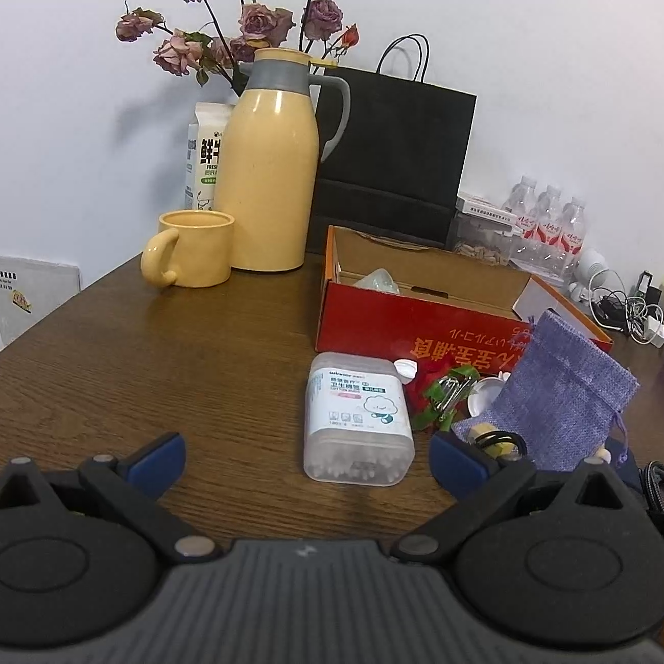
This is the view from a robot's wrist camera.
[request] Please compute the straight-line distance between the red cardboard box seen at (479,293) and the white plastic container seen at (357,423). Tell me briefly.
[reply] Best guess: 16.6in.
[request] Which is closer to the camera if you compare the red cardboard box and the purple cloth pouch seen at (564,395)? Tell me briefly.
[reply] It's the purple cloth pouch.
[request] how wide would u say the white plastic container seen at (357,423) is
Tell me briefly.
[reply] Best guess: 2.5in.
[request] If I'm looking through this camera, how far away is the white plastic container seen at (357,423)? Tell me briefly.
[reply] 8.5in or so.
